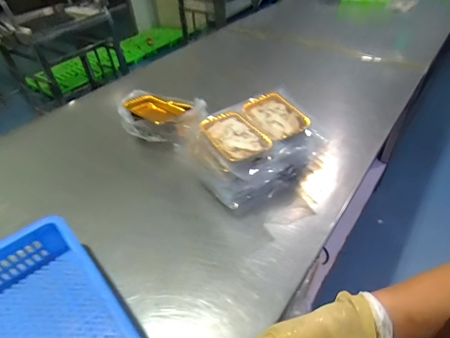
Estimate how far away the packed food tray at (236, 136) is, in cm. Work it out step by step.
Opposite edges: (209, 116), (257, 155)
Real span: about 16.0 cm
Span in pixels = sqrt((257 - 209)^2 + (155 - 116)^2) = 62 px
Focal length: about 300 px
Distance from the camera = focal length * real span / span in pixels = 300 * 16.0 / 62 = 77.4 cm
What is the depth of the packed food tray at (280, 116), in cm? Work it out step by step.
Opposite edges: (252, 98), (296, 134)
Real span: about 15.6 cm
Span in pixels = sqrt((296 - 252)^2 + (134 - 98)^2) = 57 px
Distance from the camera = focal length * real span / span in pixels = 300 * 15.6 / 57 = 82.1 cm
